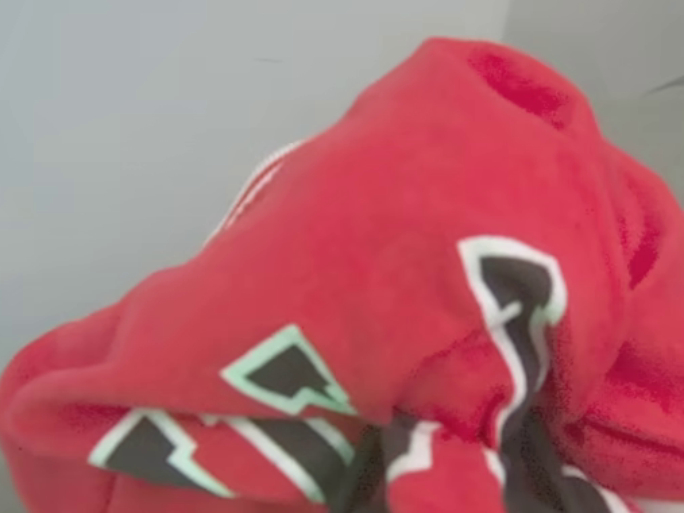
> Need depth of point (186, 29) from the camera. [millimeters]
~393 millimeters
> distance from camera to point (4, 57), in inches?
~13.9 inches
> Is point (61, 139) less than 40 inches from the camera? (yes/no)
yes
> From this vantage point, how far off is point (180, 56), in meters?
~0.402 meters
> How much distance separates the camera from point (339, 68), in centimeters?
~47.0 centimeters
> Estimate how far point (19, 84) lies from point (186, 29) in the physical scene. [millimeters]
~89 millimeters
